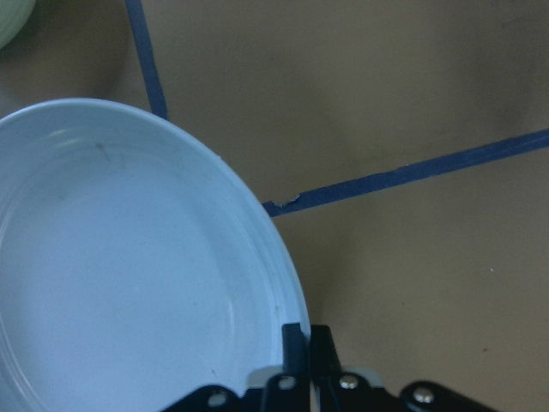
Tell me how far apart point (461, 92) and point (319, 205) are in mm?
104

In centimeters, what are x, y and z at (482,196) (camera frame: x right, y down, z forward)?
(11.6, -0.4, 22.6)

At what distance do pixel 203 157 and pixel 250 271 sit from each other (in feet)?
0.173

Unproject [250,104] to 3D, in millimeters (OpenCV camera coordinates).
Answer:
(-18, -60, 239)

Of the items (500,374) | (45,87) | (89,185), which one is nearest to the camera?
(89,185)

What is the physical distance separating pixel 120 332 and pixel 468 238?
0.192 m

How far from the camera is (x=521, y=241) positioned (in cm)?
22.4

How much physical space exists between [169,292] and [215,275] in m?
0.024

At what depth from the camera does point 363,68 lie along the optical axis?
0.233m

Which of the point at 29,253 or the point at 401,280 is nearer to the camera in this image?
the point at 29,253

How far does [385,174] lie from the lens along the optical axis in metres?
0.231

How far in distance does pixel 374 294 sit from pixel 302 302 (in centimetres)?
8.8

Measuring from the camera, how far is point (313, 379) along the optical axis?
0.124m

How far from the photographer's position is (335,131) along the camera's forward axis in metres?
0.234

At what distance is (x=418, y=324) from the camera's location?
23.0 centimetres

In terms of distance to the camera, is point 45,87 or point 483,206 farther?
point 45,87

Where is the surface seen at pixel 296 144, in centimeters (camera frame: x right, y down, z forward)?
(1.0, -3.5, 23.6)

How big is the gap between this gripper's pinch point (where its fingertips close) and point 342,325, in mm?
79

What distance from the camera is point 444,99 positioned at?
0.228 metres

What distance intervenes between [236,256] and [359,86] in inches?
5.02

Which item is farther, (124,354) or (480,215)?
(480,215)

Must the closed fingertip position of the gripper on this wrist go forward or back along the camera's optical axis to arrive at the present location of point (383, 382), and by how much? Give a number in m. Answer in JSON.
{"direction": "back", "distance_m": 0.048}

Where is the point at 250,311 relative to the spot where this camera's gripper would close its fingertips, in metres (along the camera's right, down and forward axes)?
(-0.024, -0.012, 0.016)

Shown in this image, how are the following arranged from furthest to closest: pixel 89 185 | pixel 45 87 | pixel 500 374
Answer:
pixel 45 87 → pixel 500 374 → pixel 89 185

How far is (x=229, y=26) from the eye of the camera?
24.0cm

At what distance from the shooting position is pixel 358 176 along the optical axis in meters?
0.233

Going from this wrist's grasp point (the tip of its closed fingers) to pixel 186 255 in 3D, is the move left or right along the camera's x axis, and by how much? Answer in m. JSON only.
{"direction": "left", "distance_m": 0.053}
